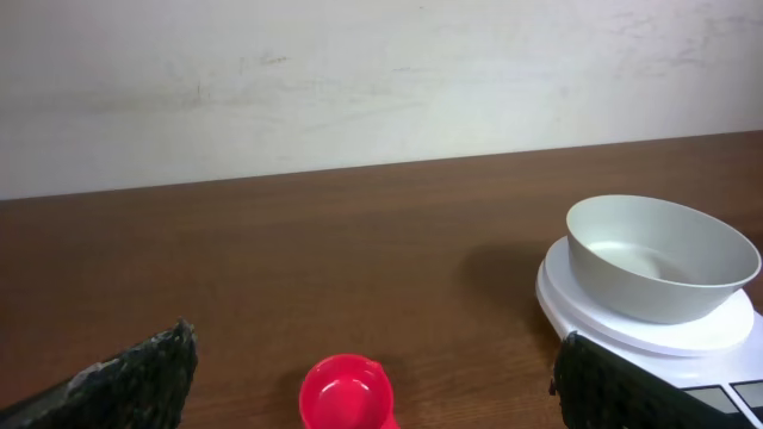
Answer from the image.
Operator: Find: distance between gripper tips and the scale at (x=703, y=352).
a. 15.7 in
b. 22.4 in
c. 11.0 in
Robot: c. 11.0 in
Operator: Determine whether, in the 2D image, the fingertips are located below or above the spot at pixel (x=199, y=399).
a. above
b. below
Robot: a. above
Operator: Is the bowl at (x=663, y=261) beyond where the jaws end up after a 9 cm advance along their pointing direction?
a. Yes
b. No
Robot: a. Yes
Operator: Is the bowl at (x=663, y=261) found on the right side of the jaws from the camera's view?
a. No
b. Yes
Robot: b. Yes
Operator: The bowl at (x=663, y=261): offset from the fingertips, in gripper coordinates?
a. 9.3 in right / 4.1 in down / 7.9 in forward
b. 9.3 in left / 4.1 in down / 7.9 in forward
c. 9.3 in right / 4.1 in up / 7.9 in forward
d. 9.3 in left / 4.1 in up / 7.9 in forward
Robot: a. 9.3 in right / 4.1 in down / 7.9 in forward
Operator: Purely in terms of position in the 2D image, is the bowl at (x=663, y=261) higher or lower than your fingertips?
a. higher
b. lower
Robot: a. higher
